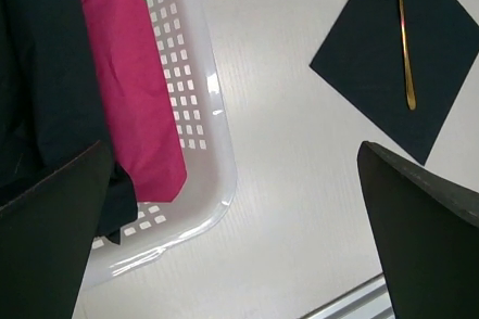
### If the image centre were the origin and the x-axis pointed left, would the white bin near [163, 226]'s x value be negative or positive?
positive

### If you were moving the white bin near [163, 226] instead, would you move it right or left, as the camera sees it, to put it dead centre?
right

